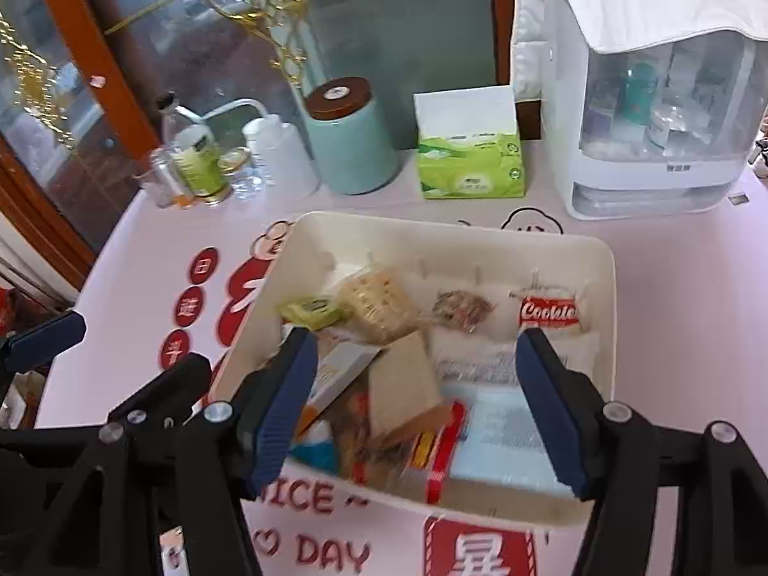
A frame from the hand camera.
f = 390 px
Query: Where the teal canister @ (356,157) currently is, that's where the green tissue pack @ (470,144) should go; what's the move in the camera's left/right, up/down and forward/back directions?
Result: 13.7 cm to the left, then 0.9 cm down, then 2.7 cm forward
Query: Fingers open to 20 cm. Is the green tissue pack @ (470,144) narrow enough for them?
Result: Yes
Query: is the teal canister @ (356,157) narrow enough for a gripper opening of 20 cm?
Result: Yes
